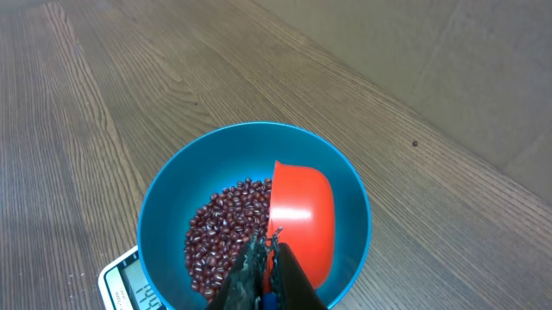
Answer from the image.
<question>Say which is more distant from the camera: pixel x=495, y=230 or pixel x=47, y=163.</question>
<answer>pixel x=47, y=163</answer>
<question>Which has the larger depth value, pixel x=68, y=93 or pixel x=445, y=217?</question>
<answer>pixel x=68, y=93</answer>
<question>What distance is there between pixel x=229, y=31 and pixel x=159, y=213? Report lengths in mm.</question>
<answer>about 457 millimeters</answer>
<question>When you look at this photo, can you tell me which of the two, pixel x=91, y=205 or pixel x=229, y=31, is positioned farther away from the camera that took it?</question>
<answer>pixel x=229, y=31</answer>
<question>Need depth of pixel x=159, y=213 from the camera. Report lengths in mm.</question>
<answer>about 222 millimeters</answer>
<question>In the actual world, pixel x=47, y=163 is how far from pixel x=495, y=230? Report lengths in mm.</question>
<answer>about 544 millimeters</answer>
